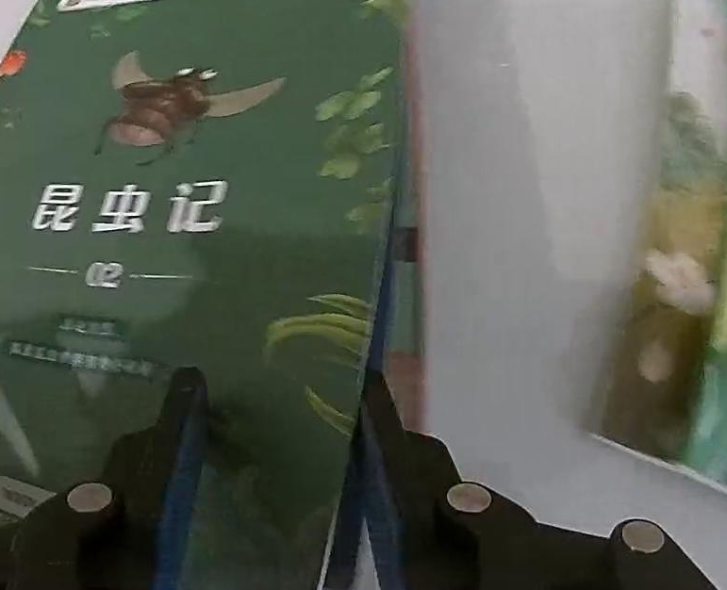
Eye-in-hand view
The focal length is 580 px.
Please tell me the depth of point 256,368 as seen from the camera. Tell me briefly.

Depth: 0.138 meters.

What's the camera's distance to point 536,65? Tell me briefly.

Maybe 0.194 meters.

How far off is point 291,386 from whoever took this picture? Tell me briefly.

About 0.135 meters.

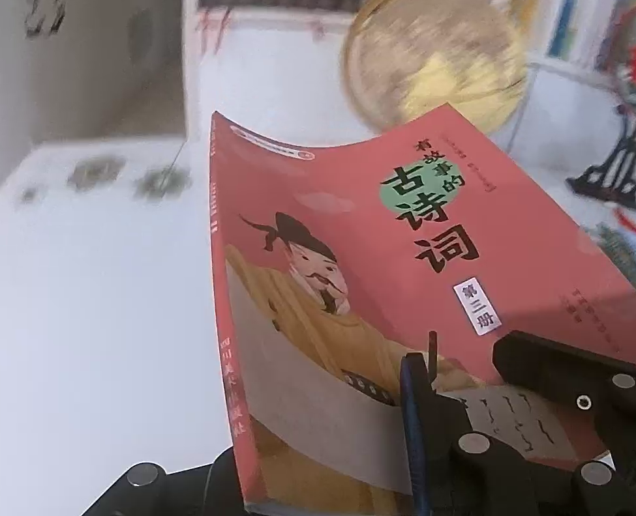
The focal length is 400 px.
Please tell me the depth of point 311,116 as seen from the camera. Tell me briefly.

Depth: 0.543 meters.

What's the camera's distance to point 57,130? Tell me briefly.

Maybe 1.666 meters.

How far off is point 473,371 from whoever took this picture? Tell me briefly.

About 0.127 meters.

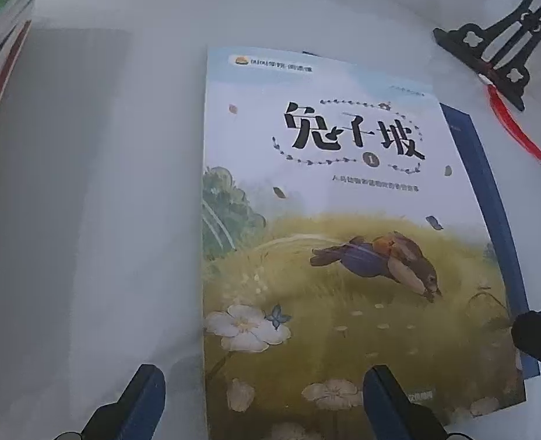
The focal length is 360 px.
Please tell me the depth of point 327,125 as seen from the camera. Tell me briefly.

Depth: 0.193 meters.

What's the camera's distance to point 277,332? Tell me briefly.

Maybe 0.135 meters.

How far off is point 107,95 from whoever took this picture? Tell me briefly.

About 0.167 meters.

